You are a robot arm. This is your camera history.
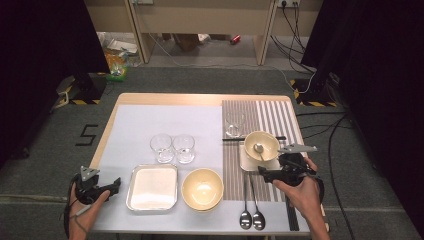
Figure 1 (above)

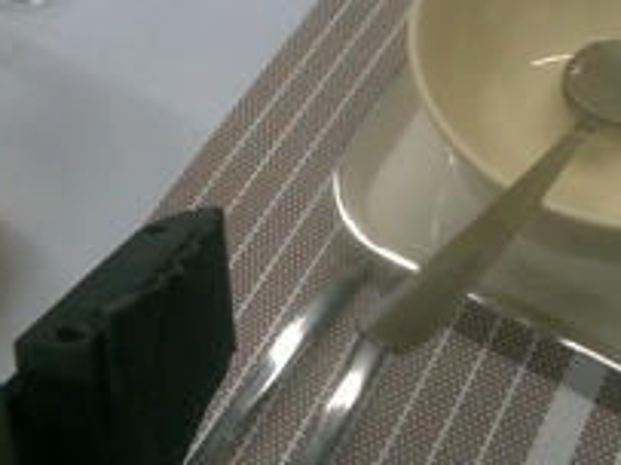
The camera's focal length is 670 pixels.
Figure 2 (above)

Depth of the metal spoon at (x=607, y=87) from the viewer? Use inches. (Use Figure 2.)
around 7.9 inches
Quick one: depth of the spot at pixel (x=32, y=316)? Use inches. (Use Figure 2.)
around 9.6 inches
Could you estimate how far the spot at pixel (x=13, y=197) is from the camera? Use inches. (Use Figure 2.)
around 10.5 inches
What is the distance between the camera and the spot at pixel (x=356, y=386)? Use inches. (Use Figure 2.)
around 8.2 inches
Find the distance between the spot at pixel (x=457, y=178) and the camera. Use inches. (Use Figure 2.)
around 9.0 inches
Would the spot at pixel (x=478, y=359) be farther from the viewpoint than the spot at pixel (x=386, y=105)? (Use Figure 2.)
no
